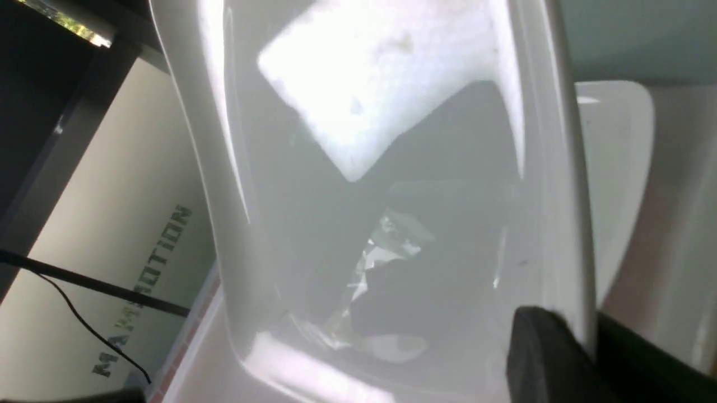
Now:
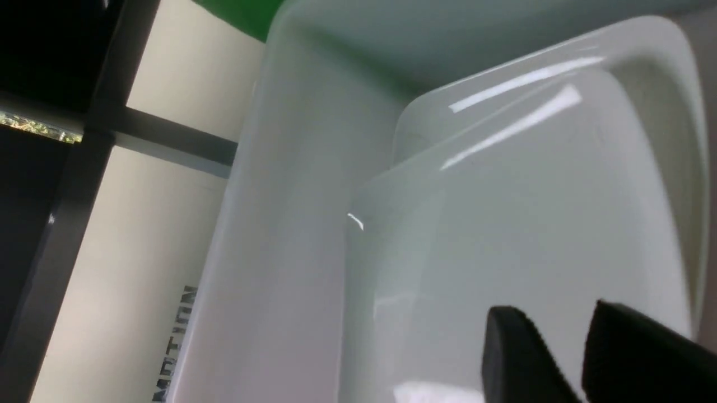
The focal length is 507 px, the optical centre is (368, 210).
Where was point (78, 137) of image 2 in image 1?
[107, 42]
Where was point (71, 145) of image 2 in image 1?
[97, 48]
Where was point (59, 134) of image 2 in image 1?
[92, 36]
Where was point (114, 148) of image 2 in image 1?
[137, 59]
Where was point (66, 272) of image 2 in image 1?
[72, 167]
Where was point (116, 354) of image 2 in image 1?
[102, 252]
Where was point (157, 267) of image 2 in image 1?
[155, 181]
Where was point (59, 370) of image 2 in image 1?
[47, 255]
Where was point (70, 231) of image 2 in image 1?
[82, 129]
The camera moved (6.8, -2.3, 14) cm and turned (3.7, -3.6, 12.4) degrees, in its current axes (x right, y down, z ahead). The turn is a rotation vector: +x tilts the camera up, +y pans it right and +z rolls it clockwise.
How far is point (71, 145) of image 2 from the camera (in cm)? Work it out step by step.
In image 1: (97, 48)
Lens distortion: small
Corrected for the turn = (97, 48) rotated by (-3.7, 3.6, -12.4) degrees = (117, 143)
Parallax in x = 117 − 71 = 46 px
Pixels from centre = 117 − 368 = -251 px
Depth = (focal length × move right − pixels from centre × move ahead) / parallax = (507 × 6.8 − (-251) × 14) / 46 = (3447.6 − (-3514)) / 46 = 6961.6 / 46 = 151.3 cm
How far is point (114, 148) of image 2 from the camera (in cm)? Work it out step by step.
In image 1: (137, 59)
Lens distortion: small
Corrected for the turn = (137, 59) rotated by (-3.7, 3.6, -12.4) degrees = (155, 145)
Parallax in x = 155 − 114 = 41 px
Pixels from centre = 155 − 368 = -213 px
Depth = (focal length × move right − pixels from centre × move ahead) / parallax = (507 × 6.8 − (-213) × 14) / 41 = (3447.6 − (-2982)) / 41 = 6429.6 / 41 = 156.8 cm
